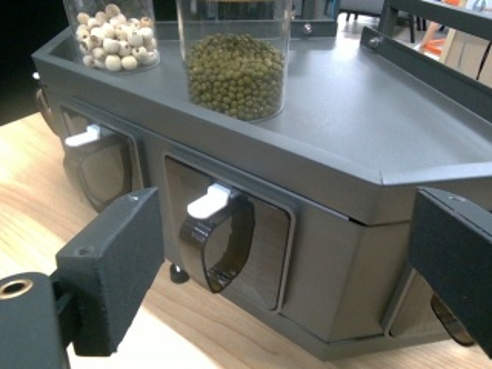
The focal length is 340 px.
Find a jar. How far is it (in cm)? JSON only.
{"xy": [234, 31], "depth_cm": 17.0}
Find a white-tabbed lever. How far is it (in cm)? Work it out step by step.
Position in the image: (211, 203)
Edges: (193, 216), (227, 187)
Size in pixels = √((227 - 193)² + (216 - 187)²) = 45 px
Actual size ≈ 2.2 cm
Distance from the camera = focal length × actual size / size in pixels = 340 × 2.2 / 45 = 16.6 cm
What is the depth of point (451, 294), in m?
0.077
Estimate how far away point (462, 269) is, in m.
0.074
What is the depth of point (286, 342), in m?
0.215
